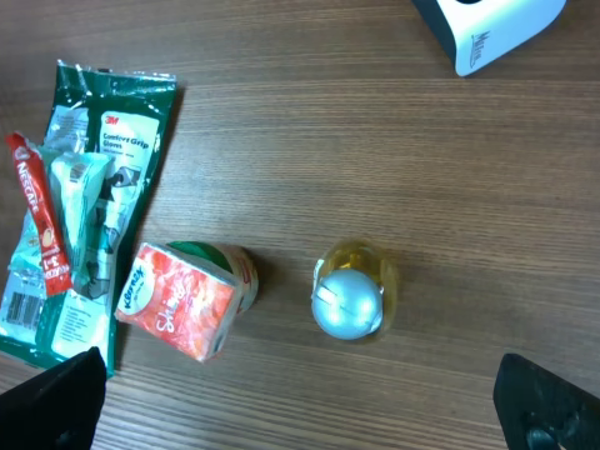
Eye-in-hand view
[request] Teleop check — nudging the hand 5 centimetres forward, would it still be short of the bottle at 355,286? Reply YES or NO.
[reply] YES.
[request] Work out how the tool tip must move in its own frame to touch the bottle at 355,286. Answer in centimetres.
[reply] right by 2.4 / down by 2.7 / forward by 7.8
